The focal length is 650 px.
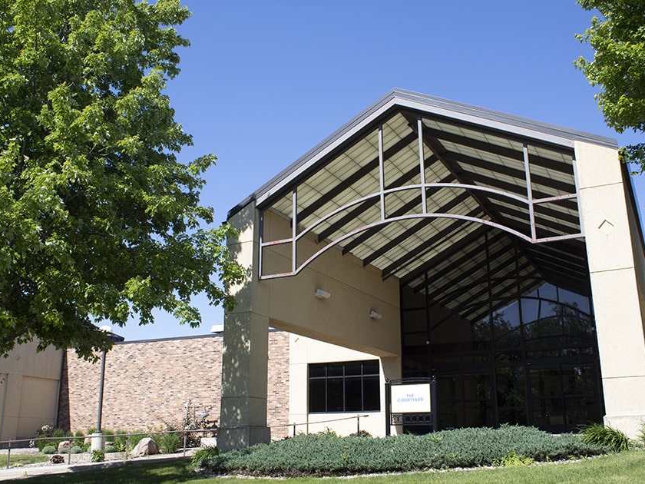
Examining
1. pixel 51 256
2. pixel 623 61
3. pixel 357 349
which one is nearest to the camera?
pixel 623 61

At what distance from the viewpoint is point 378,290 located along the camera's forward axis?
26.0 meters

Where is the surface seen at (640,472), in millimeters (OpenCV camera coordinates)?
(4709, 3411, 9693)

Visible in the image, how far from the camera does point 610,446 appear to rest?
41.2 feet

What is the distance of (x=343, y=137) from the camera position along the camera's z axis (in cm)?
1754

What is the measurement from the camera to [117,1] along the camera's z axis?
50.2 feet

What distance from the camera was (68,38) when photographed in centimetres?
1401

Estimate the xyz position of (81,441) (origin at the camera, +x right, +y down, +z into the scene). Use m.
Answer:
(-10.22, 8.46, 27.56)

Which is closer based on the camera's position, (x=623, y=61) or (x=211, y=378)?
(x=623, y=61)

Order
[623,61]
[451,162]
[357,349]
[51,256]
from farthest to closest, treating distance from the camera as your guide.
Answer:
[357,349] → [451,162] → [51,256] → [623,61]

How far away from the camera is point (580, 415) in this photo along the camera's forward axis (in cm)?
2310

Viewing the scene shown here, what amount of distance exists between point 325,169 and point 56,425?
2180 cm

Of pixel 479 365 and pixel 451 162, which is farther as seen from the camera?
pixel 479 365

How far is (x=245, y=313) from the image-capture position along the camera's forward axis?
677 inches

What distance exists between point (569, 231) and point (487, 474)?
588 inches

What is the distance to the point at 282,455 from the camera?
45.3 ft

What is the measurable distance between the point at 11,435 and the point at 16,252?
22.0 metres

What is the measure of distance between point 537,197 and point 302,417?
1261cm

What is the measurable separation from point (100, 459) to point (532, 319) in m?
16.1

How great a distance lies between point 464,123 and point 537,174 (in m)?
3.81

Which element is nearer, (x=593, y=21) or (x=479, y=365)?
(x=593, y=21)

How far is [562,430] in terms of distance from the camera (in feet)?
77.0

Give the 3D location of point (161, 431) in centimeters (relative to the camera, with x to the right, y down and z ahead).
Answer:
(-689, 811, 2785)
